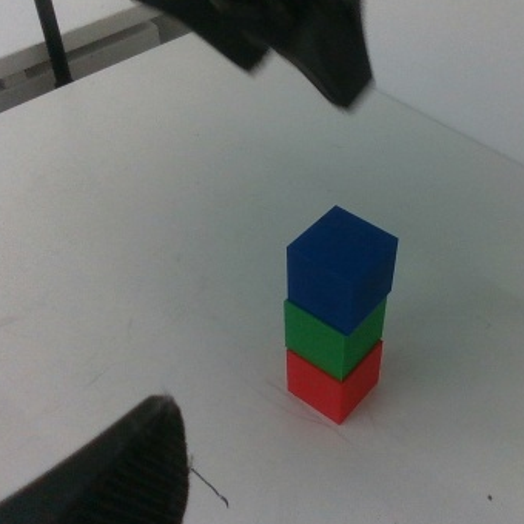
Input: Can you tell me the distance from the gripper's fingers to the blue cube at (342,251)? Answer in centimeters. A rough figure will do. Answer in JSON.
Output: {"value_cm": 31}
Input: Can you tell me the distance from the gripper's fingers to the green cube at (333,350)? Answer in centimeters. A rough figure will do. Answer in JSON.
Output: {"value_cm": 34}
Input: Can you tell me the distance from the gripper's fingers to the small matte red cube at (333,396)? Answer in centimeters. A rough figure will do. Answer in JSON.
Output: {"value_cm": 38}
